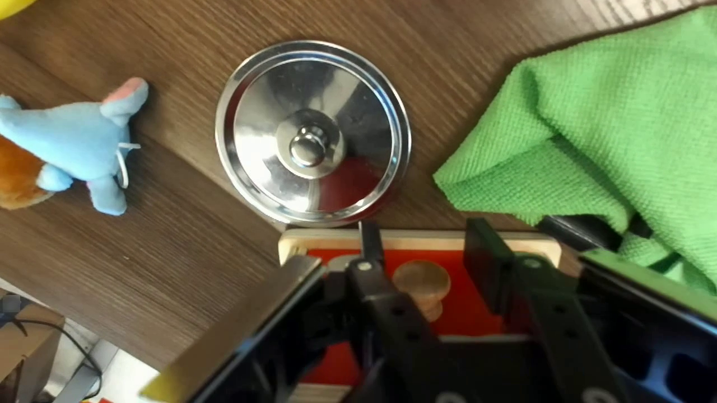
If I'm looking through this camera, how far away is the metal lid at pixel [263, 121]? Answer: about 207 mm
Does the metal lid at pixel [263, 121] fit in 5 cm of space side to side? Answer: nope
